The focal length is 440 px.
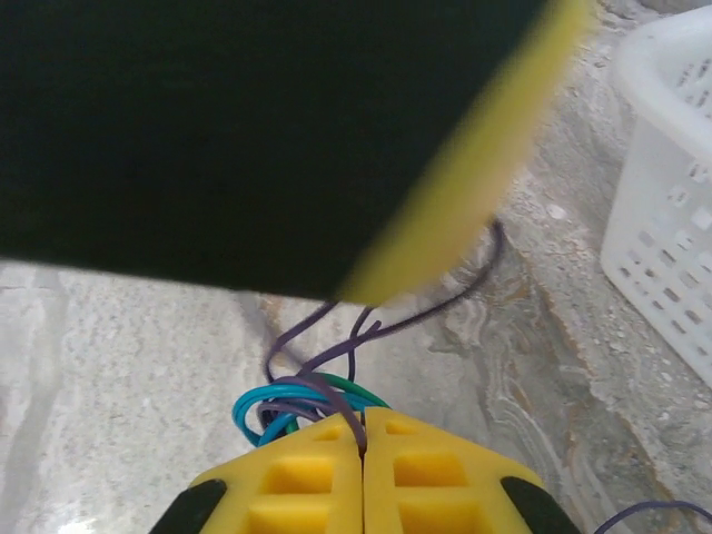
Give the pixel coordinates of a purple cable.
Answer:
(348, 414)

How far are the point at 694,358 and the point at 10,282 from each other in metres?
0.311

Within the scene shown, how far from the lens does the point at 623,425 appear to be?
0.584 ft

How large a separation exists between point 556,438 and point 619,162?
185 millimetres

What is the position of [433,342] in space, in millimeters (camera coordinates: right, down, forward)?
(34, 34, 197)

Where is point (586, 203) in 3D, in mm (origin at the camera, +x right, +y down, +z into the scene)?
(132, -37, 249)

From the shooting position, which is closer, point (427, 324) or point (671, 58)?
point (671, 58)

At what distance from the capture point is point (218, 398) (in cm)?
17.8

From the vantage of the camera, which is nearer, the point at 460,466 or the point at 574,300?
the point at 460,466

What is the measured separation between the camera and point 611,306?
21.1cm

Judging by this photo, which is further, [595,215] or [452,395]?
[595,215]

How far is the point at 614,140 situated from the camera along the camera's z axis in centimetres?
28.3

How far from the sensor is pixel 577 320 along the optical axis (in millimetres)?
205

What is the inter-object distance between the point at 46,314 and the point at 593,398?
0.808 feet

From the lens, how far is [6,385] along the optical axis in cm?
17.8

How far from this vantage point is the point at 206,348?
0.190m

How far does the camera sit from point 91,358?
186mm

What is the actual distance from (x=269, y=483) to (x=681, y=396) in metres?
0.194
